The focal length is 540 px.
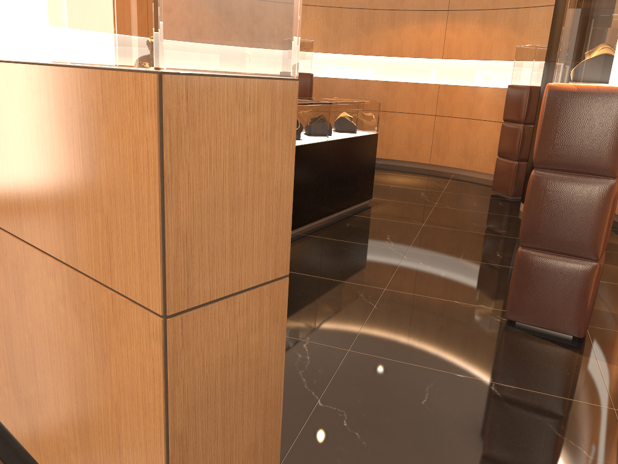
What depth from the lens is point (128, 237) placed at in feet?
3.95

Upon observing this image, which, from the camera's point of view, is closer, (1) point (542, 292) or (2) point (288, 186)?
(2) point (288, 186)

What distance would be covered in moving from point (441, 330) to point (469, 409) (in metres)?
0.82

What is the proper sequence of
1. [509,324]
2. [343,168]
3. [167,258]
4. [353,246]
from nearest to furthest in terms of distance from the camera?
[167,258] < [509,324] < [353,246] < [343,168]

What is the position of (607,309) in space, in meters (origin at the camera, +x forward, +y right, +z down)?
(3.78, 2.11, 0.55)

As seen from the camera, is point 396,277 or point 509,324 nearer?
point 509,324

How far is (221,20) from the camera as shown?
111 cm

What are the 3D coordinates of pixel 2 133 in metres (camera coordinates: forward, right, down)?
(1.57, -0.90, -0.29)

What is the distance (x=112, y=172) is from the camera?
1.20 m

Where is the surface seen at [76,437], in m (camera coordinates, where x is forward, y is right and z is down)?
(1.60, -0.70, 0.61)

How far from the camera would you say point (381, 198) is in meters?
6.89

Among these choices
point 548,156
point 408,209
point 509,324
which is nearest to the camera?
point 548,156

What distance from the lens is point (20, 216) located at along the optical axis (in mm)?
1592

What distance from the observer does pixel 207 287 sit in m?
1.24

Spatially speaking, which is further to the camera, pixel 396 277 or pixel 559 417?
pixel 396 277

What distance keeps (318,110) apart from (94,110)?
3.99 meters

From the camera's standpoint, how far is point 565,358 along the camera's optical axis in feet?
10.0

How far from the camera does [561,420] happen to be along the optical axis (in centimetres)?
247

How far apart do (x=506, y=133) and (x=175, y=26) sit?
7.01 m

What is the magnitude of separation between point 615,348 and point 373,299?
1.49m

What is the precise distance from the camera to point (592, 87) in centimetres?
291

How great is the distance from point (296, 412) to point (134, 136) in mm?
1676

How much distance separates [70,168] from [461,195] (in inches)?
261
